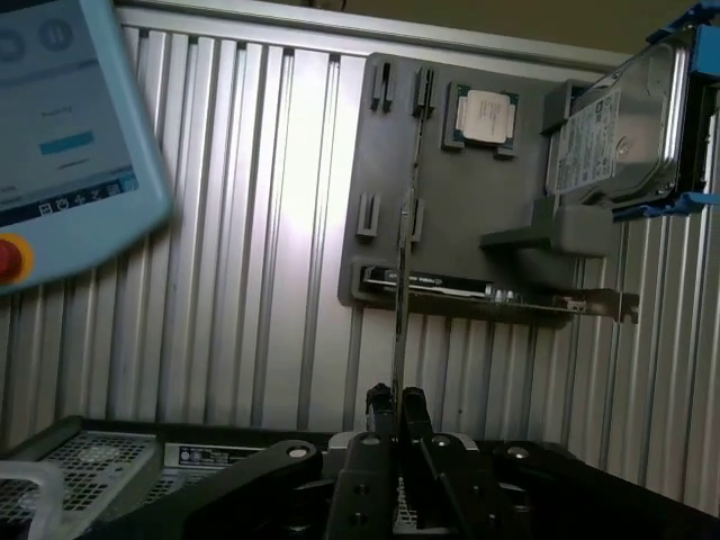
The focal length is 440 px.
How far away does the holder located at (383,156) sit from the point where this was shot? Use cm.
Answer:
37.4
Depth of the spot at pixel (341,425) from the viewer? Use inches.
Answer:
15.0
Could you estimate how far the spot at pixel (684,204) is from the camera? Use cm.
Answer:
23.8
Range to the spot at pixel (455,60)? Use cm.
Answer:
38.6
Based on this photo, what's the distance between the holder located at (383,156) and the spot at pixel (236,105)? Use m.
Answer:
0.131
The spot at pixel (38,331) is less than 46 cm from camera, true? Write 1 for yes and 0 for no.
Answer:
1
